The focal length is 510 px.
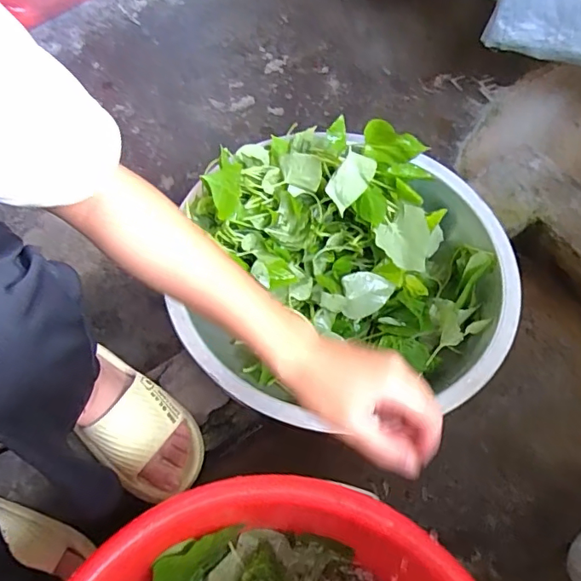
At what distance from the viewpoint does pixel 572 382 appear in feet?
2.695

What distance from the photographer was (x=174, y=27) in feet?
3.951

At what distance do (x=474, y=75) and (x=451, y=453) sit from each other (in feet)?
2.847

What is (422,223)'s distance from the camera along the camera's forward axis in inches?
24.11

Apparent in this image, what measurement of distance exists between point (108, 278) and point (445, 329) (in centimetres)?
55.0

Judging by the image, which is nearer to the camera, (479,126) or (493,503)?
(493,503)

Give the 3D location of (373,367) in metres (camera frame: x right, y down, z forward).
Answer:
(0.058, 0.054, 0.352)

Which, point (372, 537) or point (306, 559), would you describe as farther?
point (306, 559)

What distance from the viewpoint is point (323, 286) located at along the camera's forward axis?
624 millimetres

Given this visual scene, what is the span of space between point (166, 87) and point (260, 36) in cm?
27.4

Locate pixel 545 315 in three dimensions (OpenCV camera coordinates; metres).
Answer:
(0.433, 0.043, 0.860)

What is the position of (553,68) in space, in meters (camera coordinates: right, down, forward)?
(0.625, -0.527, 1.205)

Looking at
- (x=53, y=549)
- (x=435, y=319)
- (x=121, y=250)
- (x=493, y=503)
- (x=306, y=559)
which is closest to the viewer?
(x=121, y=250)

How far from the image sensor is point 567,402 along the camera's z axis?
0.809 metres

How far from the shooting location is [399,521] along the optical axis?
383 millimetres

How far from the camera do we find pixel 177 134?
1058 mm

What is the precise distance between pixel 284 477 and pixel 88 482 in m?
0.154

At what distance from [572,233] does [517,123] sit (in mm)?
431

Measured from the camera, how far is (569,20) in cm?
88.3

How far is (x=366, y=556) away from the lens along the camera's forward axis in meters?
0.461

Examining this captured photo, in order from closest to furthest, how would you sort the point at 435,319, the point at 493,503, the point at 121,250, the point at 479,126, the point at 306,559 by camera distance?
the point at 121,250 → the point at 306,559 → the point at 435,319 → the point at 493,503 → the point at 479,126

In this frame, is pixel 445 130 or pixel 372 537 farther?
pixel 445 130

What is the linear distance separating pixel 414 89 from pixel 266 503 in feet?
3.387
